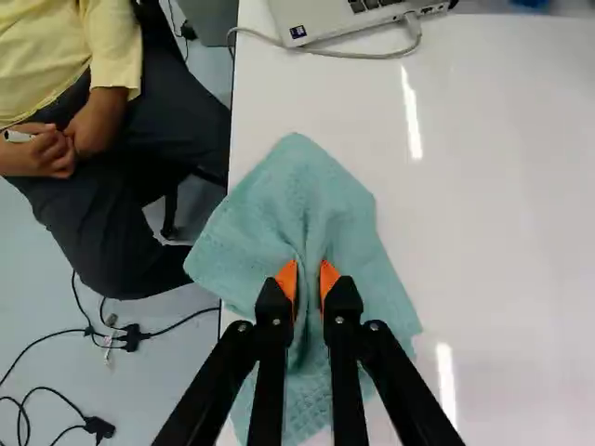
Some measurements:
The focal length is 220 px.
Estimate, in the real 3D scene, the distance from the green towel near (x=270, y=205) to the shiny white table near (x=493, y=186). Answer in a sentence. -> The distance of the green towel near (x=270, y=205) from the shiny white table near (x=493, y=186) is about 228 millimeters.
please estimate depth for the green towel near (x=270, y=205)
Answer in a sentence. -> From where the picture was taken, the green towel near (x=270, y=205) is about 202 millimeters away.
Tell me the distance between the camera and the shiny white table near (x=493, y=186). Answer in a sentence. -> Relative to the camera, the shiny white table near (x=493, y=186) sits at a depth of 227 millimeters.
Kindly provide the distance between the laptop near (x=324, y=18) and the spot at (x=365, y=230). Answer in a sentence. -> A string stretched from the laptop near (x=324, y=18) to the spot at (x=365, y=230) would measure 276 millimeters.
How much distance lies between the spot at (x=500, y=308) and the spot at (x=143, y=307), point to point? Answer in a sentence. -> Taking depth into account, the spot at (x=500, y=308) and the spot at (x=143, y=307) are 1229 millimeters apart.
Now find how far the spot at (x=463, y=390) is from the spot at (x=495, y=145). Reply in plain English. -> Straight-line distance, the spot at (x=495, y=145) to the spot at (x=463, y=390): 244 millimeters.
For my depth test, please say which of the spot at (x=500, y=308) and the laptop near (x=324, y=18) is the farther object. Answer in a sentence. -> From the camera's viewpoint, the farther of the spot at (x=500, y=308) and the laptop near (x=324, y=18) is the laptop near (x=324, y=18).
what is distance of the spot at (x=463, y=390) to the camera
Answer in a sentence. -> From the lens, the spot at (x=463, y=390) is about 185 millimeters away.
